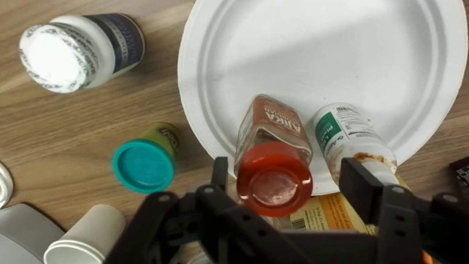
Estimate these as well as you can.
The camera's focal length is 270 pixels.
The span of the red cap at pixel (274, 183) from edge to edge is 4cm.
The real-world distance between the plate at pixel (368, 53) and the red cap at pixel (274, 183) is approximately 14cm.
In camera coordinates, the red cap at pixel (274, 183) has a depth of 15cm.
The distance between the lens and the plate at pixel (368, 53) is 22cm.
